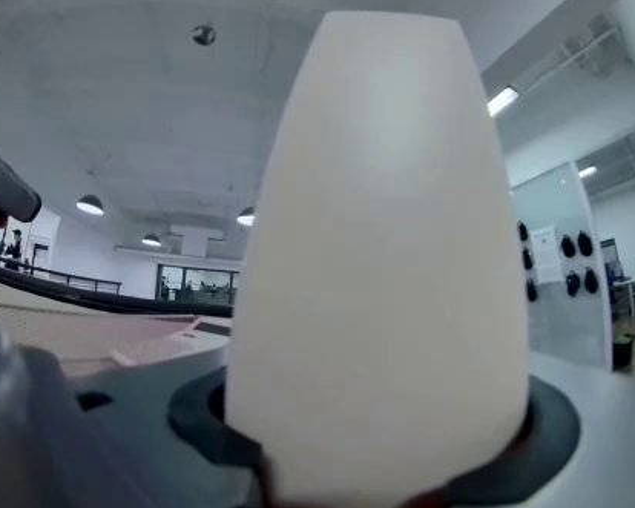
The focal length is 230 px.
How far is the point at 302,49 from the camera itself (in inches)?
83.24

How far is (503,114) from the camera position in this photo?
7.341 feet

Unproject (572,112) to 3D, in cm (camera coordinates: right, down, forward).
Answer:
(282.6, -155.7, 130.7)

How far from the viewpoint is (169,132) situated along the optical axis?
3.488 metres

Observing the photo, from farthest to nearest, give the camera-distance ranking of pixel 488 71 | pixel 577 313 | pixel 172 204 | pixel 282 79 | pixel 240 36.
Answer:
pixel 172 204 > pixel 282 79 > pixel 240 36 > pixel 577 313 > pixel 488 71

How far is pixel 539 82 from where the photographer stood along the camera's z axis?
1387 mm

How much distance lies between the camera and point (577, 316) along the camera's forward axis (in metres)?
1.491

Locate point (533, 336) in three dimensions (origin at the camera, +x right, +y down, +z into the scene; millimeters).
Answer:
(2519, 1128, 2016)

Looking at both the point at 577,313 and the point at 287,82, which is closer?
the point at 577,313

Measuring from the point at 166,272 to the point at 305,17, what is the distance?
24.008ft

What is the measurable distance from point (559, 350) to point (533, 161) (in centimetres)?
235.3

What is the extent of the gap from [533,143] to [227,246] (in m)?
7.559

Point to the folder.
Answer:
[379, 270]

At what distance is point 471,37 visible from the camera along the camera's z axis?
815mm

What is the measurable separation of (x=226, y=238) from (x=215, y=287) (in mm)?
1493

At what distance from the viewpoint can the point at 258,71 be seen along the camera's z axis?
7.994ft

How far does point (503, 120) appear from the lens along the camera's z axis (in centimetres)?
225.8

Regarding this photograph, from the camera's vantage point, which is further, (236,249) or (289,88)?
(236,249)
